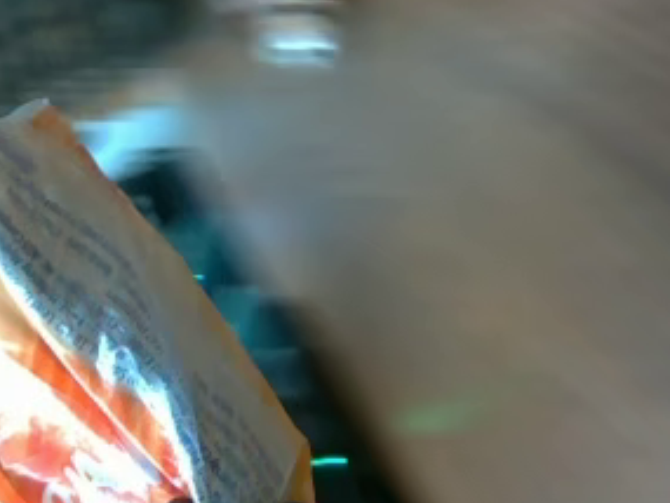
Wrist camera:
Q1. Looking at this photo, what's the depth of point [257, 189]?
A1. Around 56.2 centimeters

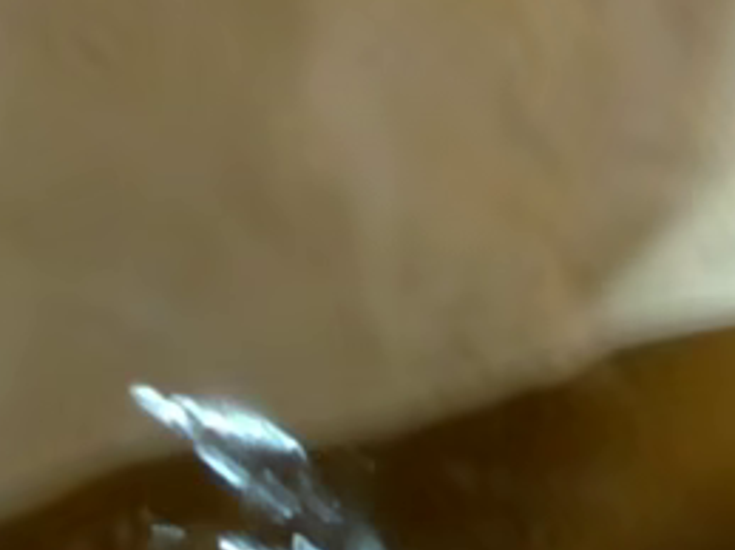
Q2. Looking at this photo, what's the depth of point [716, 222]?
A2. Around 8.1 centimeters

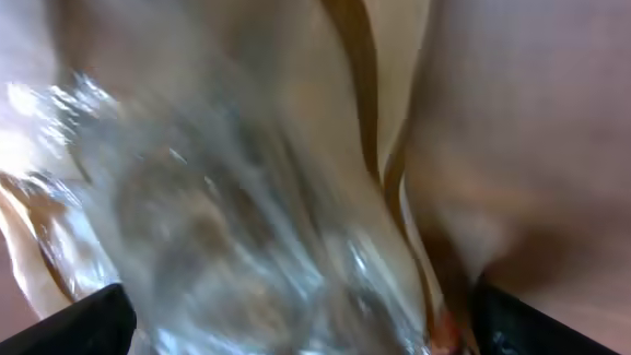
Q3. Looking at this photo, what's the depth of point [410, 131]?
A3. Around 8.0 centimeters

